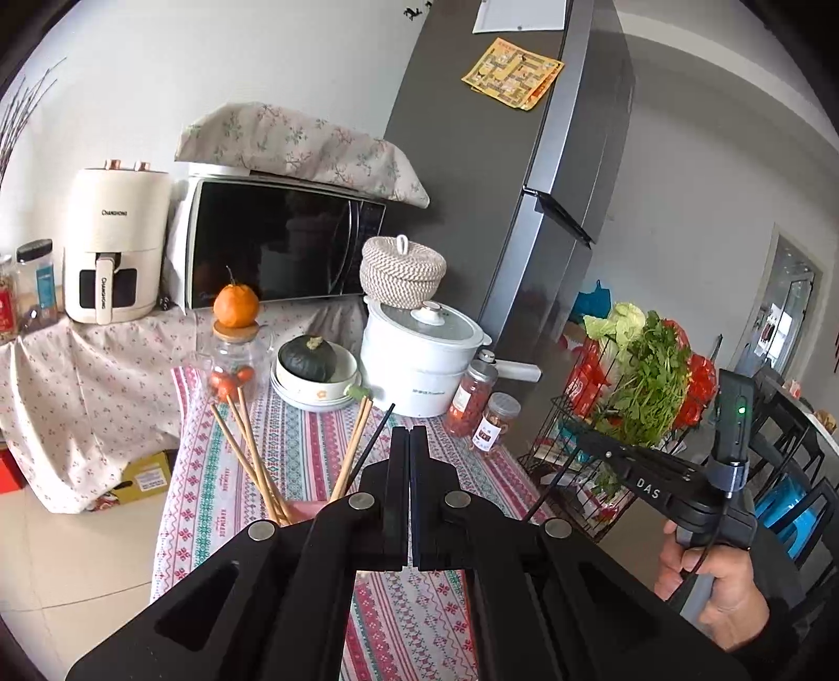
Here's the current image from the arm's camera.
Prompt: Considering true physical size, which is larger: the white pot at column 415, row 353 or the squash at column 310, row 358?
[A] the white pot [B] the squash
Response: A

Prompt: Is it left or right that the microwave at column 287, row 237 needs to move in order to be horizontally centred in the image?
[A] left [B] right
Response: B

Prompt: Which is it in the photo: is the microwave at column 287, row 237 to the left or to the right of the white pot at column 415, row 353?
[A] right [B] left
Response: B

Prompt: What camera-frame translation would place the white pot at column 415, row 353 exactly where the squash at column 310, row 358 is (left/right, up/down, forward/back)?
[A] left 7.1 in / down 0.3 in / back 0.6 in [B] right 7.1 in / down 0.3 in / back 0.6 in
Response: A

